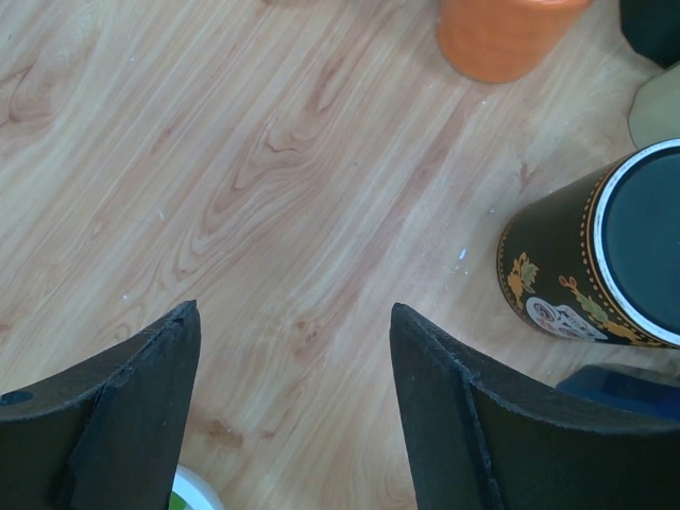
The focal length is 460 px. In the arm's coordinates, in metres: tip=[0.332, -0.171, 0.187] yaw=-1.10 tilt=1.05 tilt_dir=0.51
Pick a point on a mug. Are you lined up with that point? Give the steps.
Mug: at (619, 250)
Going straight down, the gripper lands at: (311, 324)
Offset right in the image ≈ 0.149 m
Offset up in the image ≈ 0.032 m
Image right, in the arm's axes = (cos(yaw), sin(yaw)) = (cos(-1.10), sin(-1.10)) = (0.454, -0.891)
Image up, in the arm's axes = (-sin(yaw), cos(yaw)) = (0.891, 0.454)
Move = offset right × image right + offset up × image up = 0.149 × (0.454, -0.891) + 0.032 × (0.891, 0.454) = (0.096, -0.118) m
Target = tip + move = (0.332, -0.171) + (0.096, -0.118) = (0.428, -0.289) m
Distance to move = √(0.096² + (-0.118)²) = 0.152 m
Lined up (within 0.02 m)? 0.152 ≥ 0.02, so no
